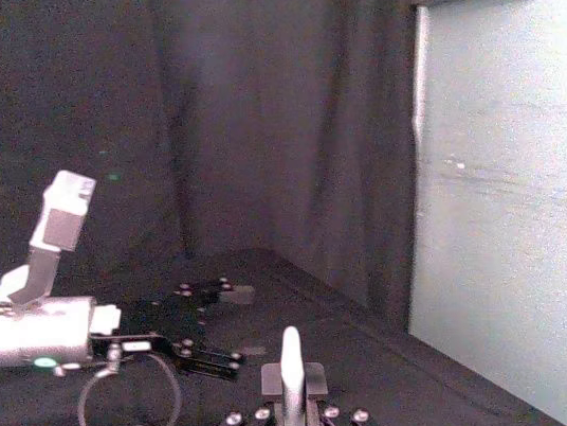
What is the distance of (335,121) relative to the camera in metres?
0.858

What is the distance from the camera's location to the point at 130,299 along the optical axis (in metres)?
0.697

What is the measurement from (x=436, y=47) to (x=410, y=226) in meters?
0.353

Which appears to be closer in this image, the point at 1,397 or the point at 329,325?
the point at 1,397

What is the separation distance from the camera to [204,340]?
1.198ft

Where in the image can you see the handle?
(291,366)

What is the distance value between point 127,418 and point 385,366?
0.966 ft

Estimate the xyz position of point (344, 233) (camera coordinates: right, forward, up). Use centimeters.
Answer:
(13.4, 92.9, -4.6)

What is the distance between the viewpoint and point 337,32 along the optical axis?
2.660 feet

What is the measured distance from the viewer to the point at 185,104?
77.7cm

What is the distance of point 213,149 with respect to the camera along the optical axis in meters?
0.821

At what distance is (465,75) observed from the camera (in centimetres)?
76.9

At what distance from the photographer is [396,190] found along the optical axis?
87.2cm

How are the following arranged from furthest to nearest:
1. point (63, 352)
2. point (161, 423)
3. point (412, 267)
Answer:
point (412, 267)
point (161, 423)
point (63, 352)

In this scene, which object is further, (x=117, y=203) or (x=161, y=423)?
(x=117, y=203)

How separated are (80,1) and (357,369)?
0.689m

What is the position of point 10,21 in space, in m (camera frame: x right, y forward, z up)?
(-0.426, 0.629, 0.298)

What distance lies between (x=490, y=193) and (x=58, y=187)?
718 millimetres
